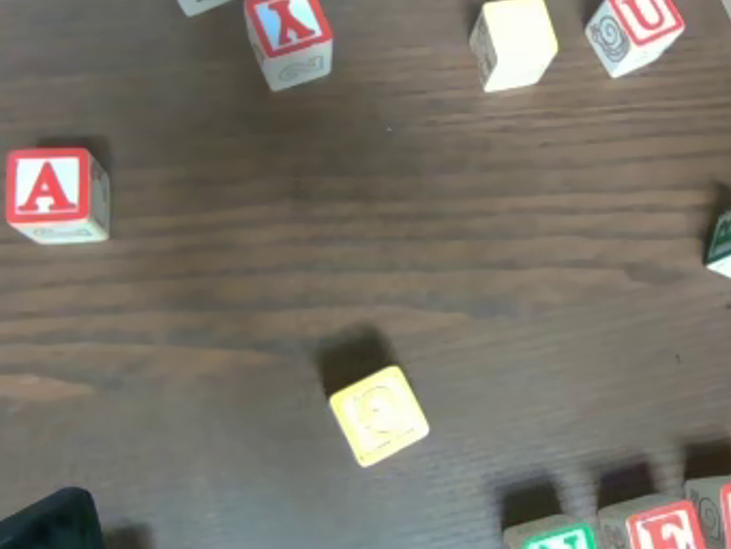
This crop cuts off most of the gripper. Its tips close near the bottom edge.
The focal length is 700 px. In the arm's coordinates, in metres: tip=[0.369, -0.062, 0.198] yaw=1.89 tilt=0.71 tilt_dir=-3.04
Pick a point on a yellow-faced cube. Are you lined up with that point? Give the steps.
Yellow-faced cube: pixel (380, 419)
Spot straight below the gripper: (340, 478)
Error right in the picture ≈ 0.013 m
Error up in the picture ≈ 0.023 m
Picture right, in the arm's axes = (cos(yaw), sin(yaw)) = (cos(1.89), sin(1.89)) = (-0.314, 0.949)
Picture up, in the arm's axes = (-sin(yaw), cos(yaw)) = (-0.949, -0.314)
Move = error right × picture right + error up × picture up = 0.013 × (-0.314, 0.949) + 0.023 × (-0.949, -0.314) = (-0.026, 0.005) m
New position = tip + move = (0.369, -0.062) + (-0.026, 0.005) = (0.343, -0.057) m
Distance to move = √((-0.026)² + 0.005²) = 0.026 m
Lined up (within 0.02 m)? 0.026 ≥ 0.02, so no
